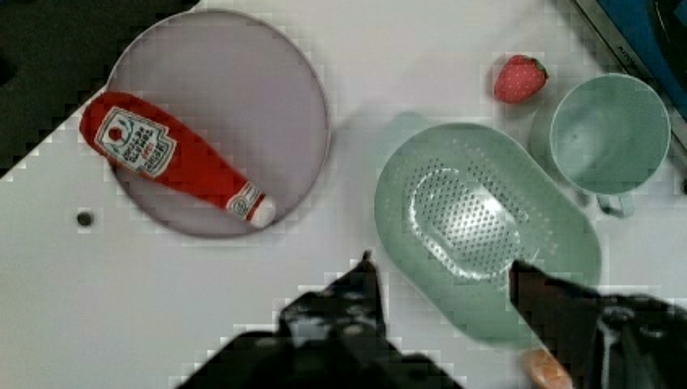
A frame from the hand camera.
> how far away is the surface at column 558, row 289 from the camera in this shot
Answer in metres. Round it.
0.15 metres.
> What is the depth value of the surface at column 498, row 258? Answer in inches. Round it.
21 inches.
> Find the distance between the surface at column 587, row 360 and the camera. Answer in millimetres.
130 millimetres.
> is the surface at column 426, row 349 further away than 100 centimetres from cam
Nope.
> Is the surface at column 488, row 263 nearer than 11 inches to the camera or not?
Nope.
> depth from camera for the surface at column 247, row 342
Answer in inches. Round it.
4 inches.
